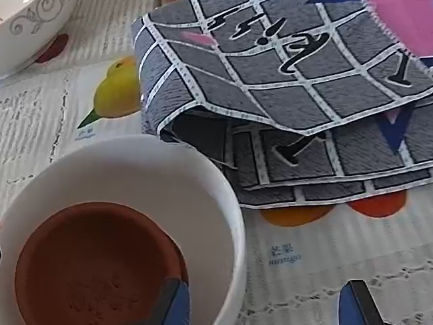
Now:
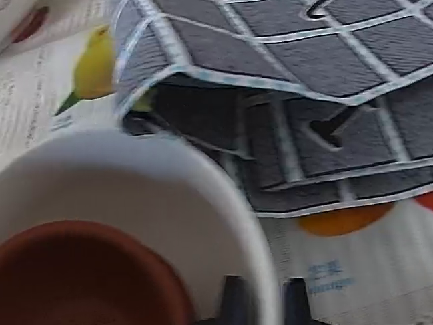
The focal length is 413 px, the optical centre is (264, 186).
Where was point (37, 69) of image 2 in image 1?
[63, 88]
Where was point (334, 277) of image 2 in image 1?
[288, 254]
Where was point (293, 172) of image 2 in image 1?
[263, 178]
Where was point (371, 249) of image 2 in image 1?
[315, 235]
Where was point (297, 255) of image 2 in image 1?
[262, 237]
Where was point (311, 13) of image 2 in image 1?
[285, 68]
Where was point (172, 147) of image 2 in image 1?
[187, 152]
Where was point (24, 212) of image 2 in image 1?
[71, 191]
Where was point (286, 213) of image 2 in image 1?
[257, 206]
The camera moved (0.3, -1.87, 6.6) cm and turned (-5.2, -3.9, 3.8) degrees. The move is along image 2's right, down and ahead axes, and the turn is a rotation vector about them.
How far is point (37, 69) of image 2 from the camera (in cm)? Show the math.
Match in image 1: (63, 88)
Lens distortion: too large to triangulate
Depth ≈ 25.1 cm
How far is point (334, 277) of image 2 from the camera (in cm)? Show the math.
Match in image 1: (288, 254)
Lens distortion: small
With the camera's turn undone = (288, 254) rotated by (5.2, 3.9, -3.8) degrees = (319, 214)
Disparity in y = 214 - 277 = -63 px
Pixels from centre = 214 - 186 = 28 px
Depth = (focal length * move down - pixels from centre * move ahead) / disparity = (413 * (-1.87) - 28 * 6.6) / (-63) = (-772.31 - 184.8) / (-63) = -957.11 / (-63) = 15.2 cm
